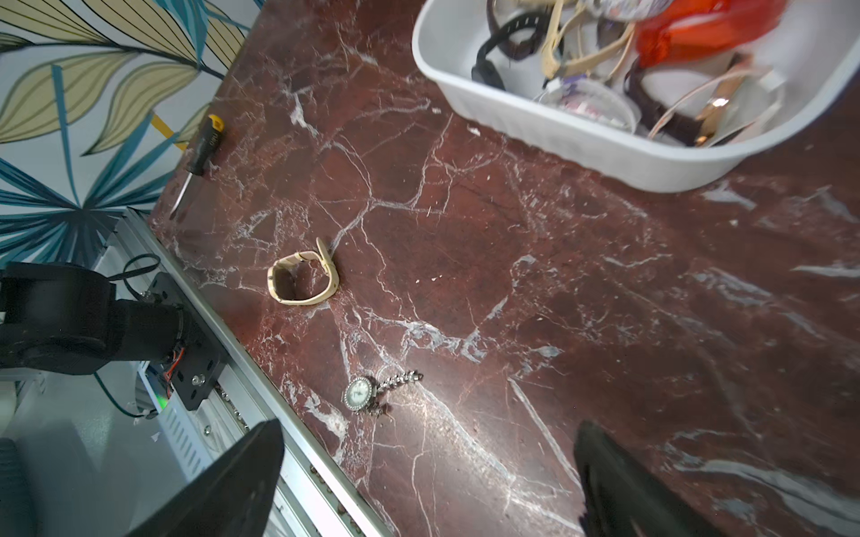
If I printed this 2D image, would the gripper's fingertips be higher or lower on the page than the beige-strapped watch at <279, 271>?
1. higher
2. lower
2

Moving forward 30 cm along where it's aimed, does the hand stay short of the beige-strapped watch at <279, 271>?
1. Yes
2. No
2

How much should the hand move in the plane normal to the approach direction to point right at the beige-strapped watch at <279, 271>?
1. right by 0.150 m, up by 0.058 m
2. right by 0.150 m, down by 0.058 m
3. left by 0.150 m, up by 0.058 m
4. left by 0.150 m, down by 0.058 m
4

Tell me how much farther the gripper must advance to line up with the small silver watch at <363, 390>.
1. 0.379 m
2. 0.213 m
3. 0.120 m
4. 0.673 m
3

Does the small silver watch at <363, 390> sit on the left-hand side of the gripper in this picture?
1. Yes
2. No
1

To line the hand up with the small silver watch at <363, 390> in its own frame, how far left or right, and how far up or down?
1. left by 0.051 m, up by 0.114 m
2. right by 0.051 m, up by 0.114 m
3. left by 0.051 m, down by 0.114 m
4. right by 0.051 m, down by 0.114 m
3

